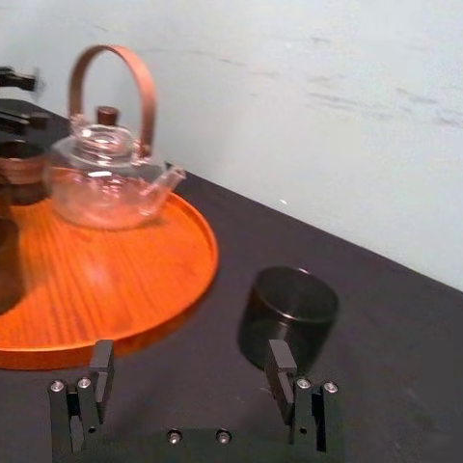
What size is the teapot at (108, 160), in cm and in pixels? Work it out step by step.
True size ≈ 19.2 cm
Edges: (75, 65), (132, 227)
Size in pixels = √((132 − 75)² + (227 − 65)²) = 172 px
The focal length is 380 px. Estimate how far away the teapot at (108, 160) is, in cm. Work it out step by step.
Depth = focal length × true size ÷ size in pixels = 380 × 19.2 ÷ 172 = 42.4 cm
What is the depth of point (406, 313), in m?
0.384
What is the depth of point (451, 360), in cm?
33.3
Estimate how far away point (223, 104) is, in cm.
57.7
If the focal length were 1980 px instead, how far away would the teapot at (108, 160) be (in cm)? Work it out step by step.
Depth = focal length × true size ÷ size in pixels = 1980 × 19.2 ÷ 172 = 221.0 cm
